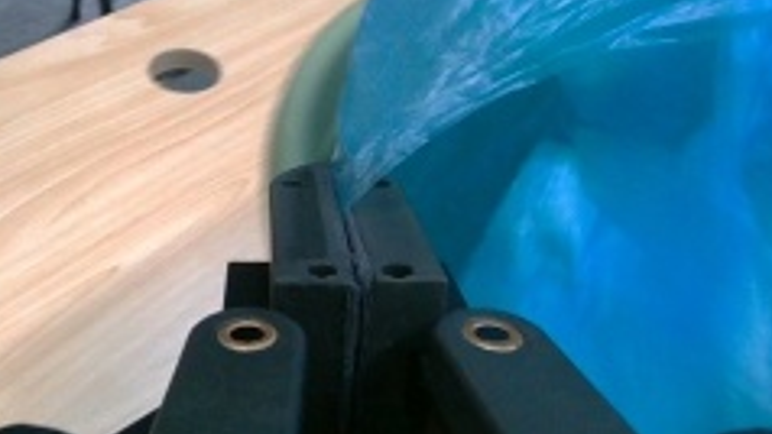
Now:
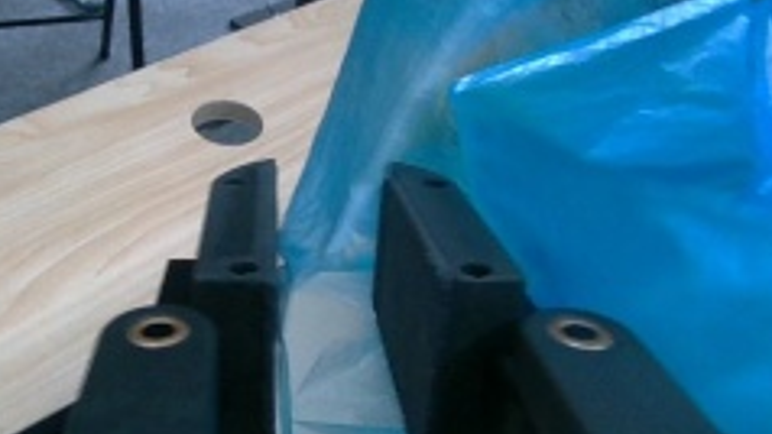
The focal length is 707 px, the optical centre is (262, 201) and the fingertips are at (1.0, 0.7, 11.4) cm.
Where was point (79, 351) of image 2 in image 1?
[34, 298]
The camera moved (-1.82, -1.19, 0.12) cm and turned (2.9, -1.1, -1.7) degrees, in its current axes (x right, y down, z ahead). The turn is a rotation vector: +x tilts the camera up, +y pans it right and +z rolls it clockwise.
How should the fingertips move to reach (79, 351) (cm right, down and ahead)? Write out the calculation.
Same point in image 1: (34, 298)
Lens distortion: small
Without the rotation = (34, 298) rotated by (-2.9, 1.1, 1.7) degrees = (44, 327)
Parallax in x = 44 − 79 = -35 px
Pixels from centre = 44 − 262 = -218 px
Depth = (focal length × move right − pixels from centre × move ahead) ÷ parallax = (707 × (-1.82) − (-218) × 0.12) ÷ (-35) = (-1286.74 − (-26.16)) ÷ (-35) = -1260.58 ÷ (-35) = 36.0 cm
Right of the camera = (x − centre x) × depth ÷ focal length = (79 − 262) × 36.0 ÷ 707 = -9.3 cm
Down from the camera = (y − centre y) × depth ÷ focal length = (351 − 201) × 36.0 ÷ 707 = 7.6 cm
From the fingertips = (right, down, depth) − fingertips = (-9.3, 7.6, 36.0) − (1.0, 0.7, 11.4) = (-10.3, 6.9, 24.6) cm
Between the fingers? no
